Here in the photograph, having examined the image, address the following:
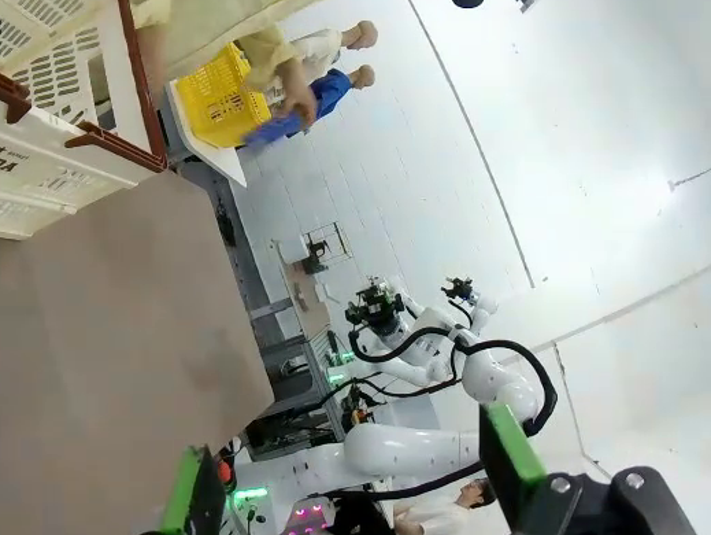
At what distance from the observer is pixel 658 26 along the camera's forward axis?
114.70 inches

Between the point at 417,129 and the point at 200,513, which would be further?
the point at 417,129

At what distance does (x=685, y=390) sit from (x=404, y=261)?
2360 millimetres

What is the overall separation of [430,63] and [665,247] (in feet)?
6.923

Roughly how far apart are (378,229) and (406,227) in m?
0.185

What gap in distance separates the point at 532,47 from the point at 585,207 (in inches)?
46.33

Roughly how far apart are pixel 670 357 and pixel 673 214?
1.022 m

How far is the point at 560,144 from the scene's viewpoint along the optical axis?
10.358 ft

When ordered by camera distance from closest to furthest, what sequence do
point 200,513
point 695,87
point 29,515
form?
point 200,513 < point 29,515 < point 695,87

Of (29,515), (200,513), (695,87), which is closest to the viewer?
(200,513)

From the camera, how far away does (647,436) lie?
10.052 feet

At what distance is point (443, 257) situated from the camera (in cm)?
330.2

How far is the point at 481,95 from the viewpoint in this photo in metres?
3.209

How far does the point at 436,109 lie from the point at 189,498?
11.224 ft

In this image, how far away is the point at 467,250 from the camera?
328.6cm

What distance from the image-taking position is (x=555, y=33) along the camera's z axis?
3.086 meters

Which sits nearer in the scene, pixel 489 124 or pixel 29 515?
pixel 29 515

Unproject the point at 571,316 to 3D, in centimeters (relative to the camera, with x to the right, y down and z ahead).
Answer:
(149.5, 32.9, 320.4)

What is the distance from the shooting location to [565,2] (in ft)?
9.973

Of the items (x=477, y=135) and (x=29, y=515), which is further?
(x=477, y=135)

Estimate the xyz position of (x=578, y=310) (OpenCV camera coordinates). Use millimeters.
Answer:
(1544, 292, 3196)

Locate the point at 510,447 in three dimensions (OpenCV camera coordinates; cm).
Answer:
(3.8, 4.3, 11.0)

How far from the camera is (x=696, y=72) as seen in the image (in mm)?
2877
